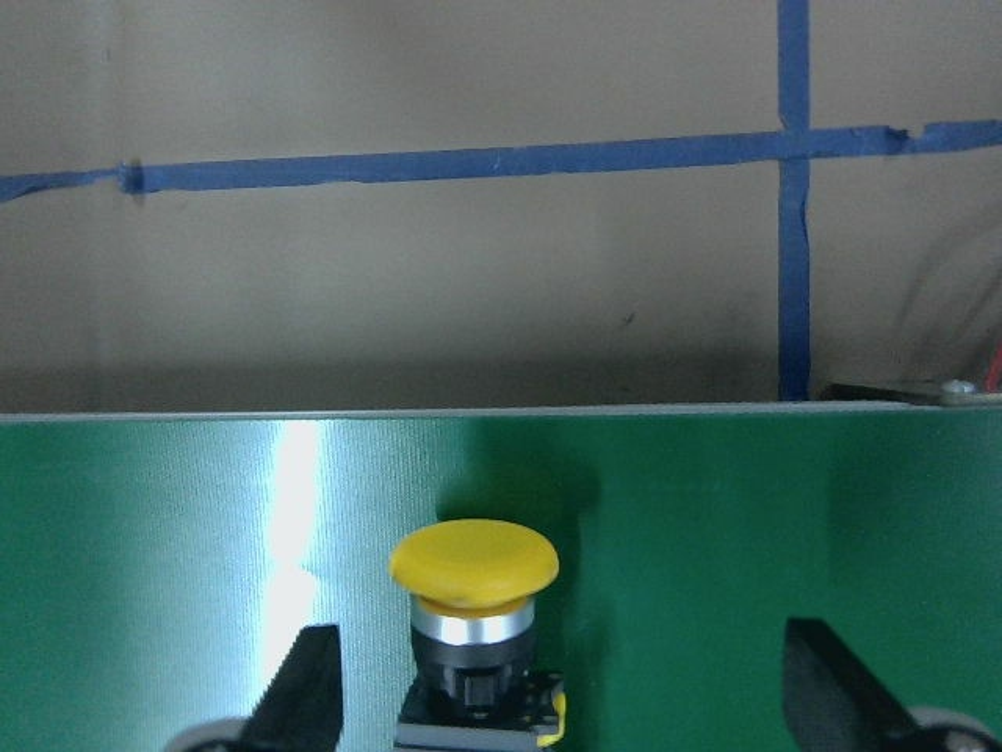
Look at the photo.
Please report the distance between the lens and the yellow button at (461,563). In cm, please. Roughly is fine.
17 centimetres.
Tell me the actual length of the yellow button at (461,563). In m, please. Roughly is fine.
0.04 metres.
